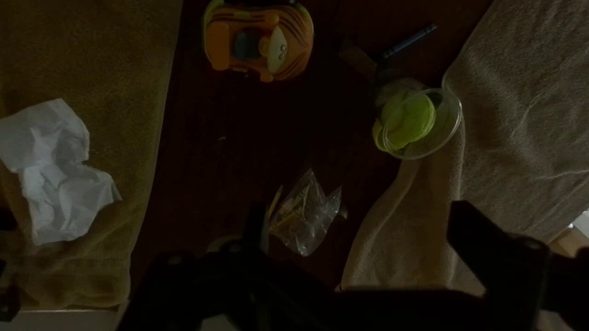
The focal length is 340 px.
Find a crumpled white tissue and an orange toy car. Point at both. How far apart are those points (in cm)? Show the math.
Crumpled white tissue: at (59, 169), depth ≈ 41.6 cm
Orange toy car: at (295, 55), depth ≈ 36.6 cm
Difference across the image ≈ 31.6 cm
Depth difference = 41.6 − 36.6 = 5.0 cm
Total distance = √(difference across the image² + depth difference²) = √(31.6² + 5.0²) = 32.0 cm
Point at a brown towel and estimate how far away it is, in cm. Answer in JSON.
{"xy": [115, 69], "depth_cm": 38.0}
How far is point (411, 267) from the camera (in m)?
0.786
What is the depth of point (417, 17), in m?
0.425
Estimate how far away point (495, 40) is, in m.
0.460
